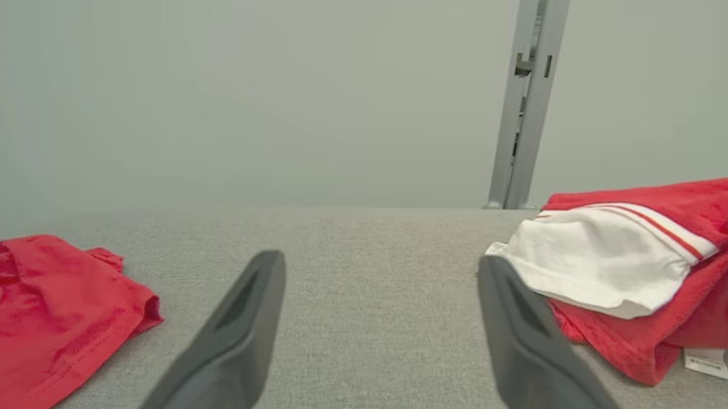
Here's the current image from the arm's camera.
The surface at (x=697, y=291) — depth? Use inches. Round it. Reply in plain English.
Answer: The distance from the camera to the surface at (x=697, y=291) is 11 in.
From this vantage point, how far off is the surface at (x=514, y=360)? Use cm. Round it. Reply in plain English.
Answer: The z-distance from the camera to the surface at (x=514, y=360) is 8 cm.
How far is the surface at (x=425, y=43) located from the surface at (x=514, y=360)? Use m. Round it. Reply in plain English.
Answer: Going straight from the surface at (x=425, y=43) to the surface at (x=514, y=360) covers 0.77 m.
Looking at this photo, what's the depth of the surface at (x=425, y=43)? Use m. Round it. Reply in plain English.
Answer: From the viewpoint of this photo, the surface at (x=425, y=43) is 0.80 m away.
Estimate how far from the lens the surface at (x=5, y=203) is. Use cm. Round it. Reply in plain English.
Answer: Measured from the camera, the surface at (x=5, y=203) is 88 cm away.
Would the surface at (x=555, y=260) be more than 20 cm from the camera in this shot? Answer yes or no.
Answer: yes
